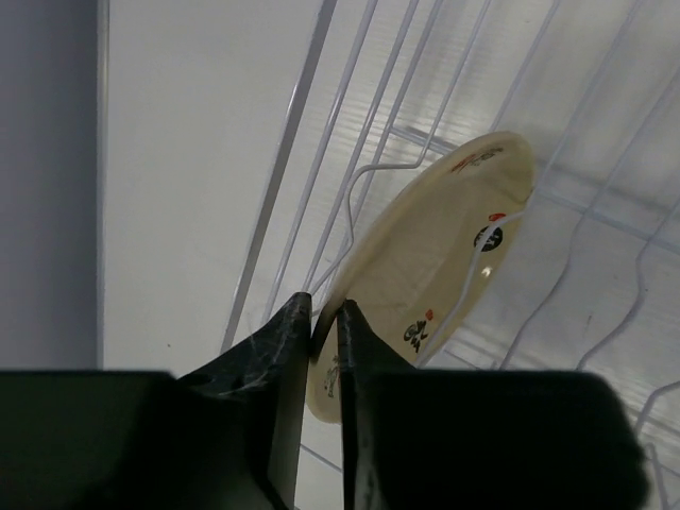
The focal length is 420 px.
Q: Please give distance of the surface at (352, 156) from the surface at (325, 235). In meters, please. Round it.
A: Around 0.06 m
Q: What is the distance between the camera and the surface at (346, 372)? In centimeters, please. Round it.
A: Around 8 cm
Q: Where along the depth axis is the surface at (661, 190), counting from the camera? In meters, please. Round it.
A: Around 0.21 m
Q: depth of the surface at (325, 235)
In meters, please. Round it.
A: Around 0.28 m
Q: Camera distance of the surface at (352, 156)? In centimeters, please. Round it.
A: Around 26 cm
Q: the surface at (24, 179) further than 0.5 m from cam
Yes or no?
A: No
